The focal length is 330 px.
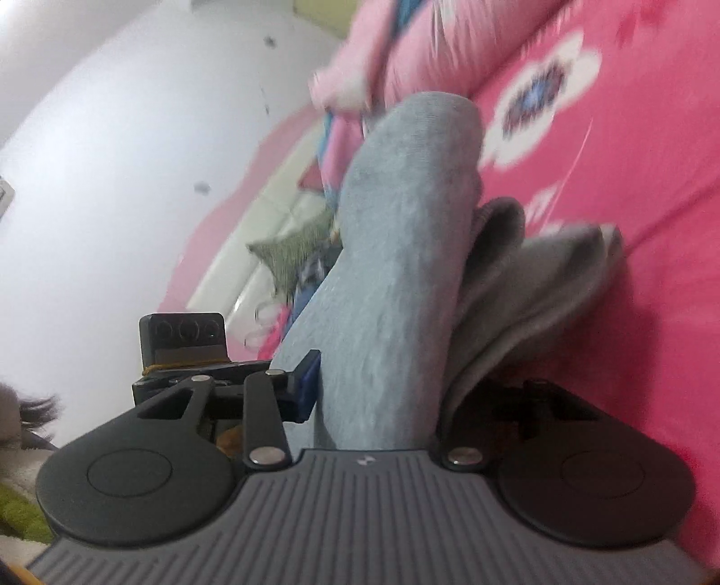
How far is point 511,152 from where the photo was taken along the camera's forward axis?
0.377 metres

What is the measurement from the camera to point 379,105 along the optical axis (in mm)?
698

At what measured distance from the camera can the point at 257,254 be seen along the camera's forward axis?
4.425 ft

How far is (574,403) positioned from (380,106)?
752mm

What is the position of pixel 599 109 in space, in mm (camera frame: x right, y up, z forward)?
(227, 163, 240)

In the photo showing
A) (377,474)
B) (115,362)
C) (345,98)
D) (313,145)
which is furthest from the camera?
(313,145)

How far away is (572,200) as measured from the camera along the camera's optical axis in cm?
23.2

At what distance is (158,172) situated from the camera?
1464 mm

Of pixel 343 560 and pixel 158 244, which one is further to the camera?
pixel 158 244

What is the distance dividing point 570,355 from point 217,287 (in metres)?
1.478

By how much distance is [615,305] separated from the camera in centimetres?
15.1

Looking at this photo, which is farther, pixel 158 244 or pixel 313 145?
pixel 313 145

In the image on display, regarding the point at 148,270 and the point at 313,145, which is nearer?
the point at 148,270

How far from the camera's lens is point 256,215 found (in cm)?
152.5

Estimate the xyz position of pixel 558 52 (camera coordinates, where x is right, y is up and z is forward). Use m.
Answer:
(0.284, 0.333, 0.357)

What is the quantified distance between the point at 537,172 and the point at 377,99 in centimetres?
50.6

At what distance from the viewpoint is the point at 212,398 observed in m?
0.079

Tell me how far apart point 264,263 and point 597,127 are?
4.568 ft

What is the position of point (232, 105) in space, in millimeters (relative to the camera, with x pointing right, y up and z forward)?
(-777, 1000, 1673)

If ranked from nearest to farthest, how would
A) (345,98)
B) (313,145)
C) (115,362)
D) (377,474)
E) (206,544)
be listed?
1. (206,544)
2. (377,474)
3. (345,98)
4. (115,362)
5. (313,145)

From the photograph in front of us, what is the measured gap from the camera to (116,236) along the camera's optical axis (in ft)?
4.363

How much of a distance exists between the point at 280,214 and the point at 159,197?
65.9 cm

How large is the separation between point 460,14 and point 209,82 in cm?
177.9
